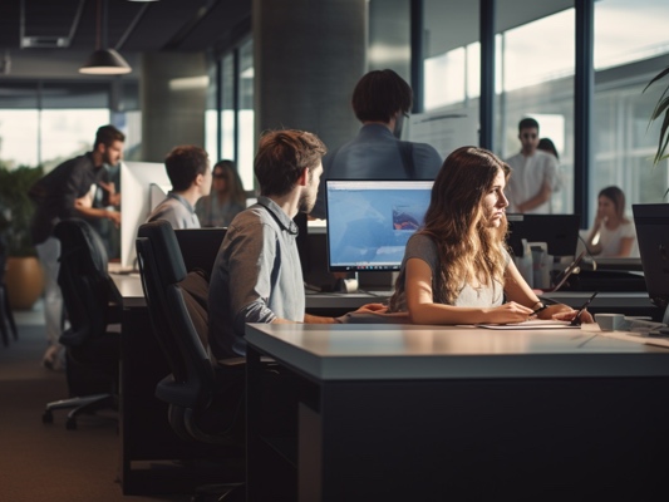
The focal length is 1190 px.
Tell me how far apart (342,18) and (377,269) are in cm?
454

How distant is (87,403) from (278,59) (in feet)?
11.4

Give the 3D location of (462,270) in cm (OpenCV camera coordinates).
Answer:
(40, 6, 370)

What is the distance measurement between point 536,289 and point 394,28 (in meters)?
5.99

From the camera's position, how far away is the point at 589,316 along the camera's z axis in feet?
11.3

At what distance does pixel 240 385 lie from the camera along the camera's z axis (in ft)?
12.8

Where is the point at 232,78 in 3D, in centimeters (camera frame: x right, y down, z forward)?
(-143, -243, 1675)

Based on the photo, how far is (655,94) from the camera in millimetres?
7961

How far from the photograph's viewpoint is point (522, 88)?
899 cm

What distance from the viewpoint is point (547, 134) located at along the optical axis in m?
8.72

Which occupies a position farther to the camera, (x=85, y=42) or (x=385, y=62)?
(x=85, y=42)

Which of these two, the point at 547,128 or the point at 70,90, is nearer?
the point at 547,128

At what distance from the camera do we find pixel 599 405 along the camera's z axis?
7.95 feet

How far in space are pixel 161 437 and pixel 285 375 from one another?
166 centimetres

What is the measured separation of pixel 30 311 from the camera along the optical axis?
1565 centimetres

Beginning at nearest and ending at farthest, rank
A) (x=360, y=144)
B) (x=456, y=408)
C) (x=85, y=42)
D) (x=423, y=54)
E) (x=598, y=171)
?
(x=456, y=408), (x=360, y=144), (x=598, y=171), (x=423, y=54), (x=85, y=42)

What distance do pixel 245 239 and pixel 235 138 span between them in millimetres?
13009

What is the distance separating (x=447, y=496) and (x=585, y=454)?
1.01 ft

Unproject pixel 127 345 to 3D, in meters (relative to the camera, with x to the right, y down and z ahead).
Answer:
(-0.84, 0.39, 4.83)

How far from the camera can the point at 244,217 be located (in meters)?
3.86

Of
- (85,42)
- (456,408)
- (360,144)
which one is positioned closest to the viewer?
(456,408)

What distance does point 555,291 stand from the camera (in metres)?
4.89

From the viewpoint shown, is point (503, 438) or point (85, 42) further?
point (85, 42)
